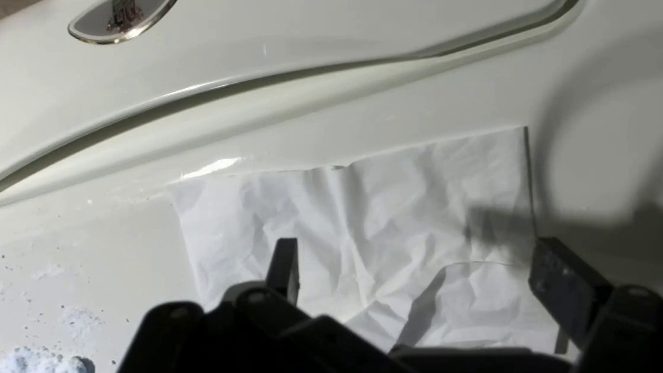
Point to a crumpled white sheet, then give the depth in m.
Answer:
(338, 220), 0.258 m

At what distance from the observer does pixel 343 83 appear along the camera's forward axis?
0.24 meters

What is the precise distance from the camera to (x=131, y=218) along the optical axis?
28.9cm

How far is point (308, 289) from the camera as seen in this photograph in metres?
0.28

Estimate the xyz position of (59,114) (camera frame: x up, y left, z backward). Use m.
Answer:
(0.048, 0.181, -0.295)

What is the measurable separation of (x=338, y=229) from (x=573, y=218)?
12.8 centimetres

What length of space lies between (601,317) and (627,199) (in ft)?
0.51

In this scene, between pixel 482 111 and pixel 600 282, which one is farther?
pixel 482 111

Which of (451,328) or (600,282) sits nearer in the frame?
(600,282)

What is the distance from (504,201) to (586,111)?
0.191ft

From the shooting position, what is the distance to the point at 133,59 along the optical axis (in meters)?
0.28

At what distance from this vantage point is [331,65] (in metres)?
0.24

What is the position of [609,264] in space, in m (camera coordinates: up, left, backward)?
(-0.043, -0.152, -0.237)

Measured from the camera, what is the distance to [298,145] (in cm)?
25.0

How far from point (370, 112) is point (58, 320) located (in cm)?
28.7

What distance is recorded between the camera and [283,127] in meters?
0.25

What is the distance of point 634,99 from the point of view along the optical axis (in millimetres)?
209

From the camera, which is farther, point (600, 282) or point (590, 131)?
point (590, 131)
